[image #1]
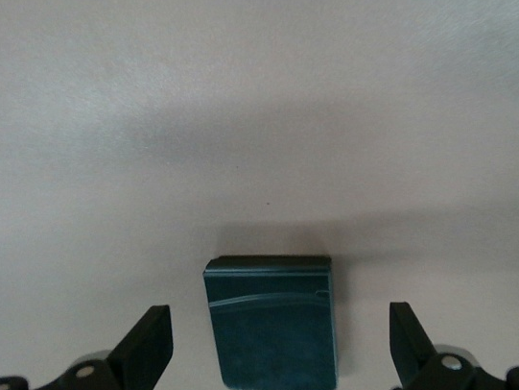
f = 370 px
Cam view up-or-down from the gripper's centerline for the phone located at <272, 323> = Down.
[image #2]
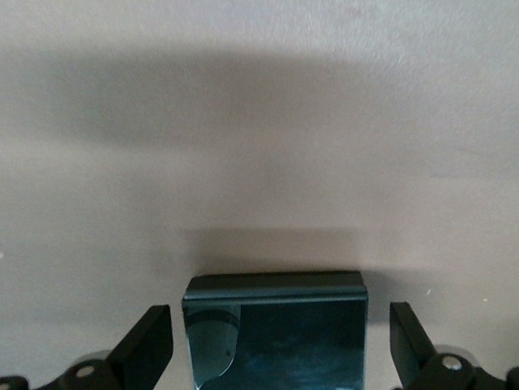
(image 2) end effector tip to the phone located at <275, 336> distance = 0.9 inches.
